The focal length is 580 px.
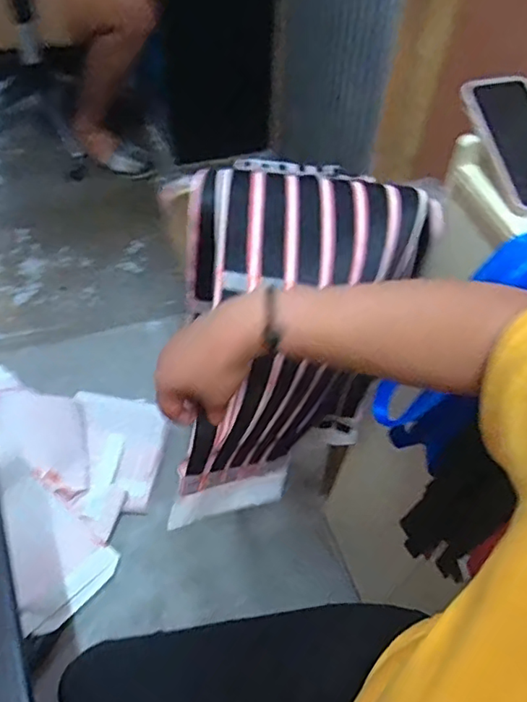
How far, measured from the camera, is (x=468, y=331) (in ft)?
1.393

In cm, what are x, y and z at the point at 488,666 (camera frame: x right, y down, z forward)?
(9.5, 13.3, 22.4)

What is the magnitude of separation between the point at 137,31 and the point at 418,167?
3.165 ft

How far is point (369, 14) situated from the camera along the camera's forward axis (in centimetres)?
146.4

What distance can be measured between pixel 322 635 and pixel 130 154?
172.0 cm

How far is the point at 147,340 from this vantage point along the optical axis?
1458mm

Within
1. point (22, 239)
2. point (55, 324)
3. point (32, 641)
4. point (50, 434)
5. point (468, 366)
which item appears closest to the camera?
point (468, 366)

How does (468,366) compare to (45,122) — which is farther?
(45,122)

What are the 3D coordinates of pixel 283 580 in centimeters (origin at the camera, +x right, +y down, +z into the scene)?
(3.8, 47.1, 111.2)

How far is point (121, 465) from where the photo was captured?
119.7 centimetres

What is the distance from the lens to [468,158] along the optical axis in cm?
61.0

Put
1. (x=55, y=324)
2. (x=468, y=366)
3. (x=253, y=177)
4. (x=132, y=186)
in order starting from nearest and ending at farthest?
(x=468, y=366) < (x=253, y=177) < (x=55, y=324) < (x=132, y=186)

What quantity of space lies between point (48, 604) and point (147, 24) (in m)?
1.610

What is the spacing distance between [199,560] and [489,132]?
88.5 centimetres

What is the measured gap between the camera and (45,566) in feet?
3.380

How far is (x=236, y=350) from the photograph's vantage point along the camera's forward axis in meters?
0.434

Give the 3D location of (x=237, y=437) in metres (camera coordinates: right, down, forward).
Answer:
(-0.026, 0.088, 0.560)

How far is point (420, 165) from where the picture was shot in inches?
55.84

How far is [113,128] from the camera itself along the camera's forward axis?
6.428 feet

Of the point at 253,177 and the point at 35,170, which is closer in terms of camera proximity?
the point at 253,177

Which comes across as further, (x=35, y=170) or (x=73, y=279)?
(x=35, y=170)

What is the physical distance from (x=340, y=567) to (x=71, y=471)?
22.97 inches

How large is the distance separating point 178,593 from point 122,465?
294 mm
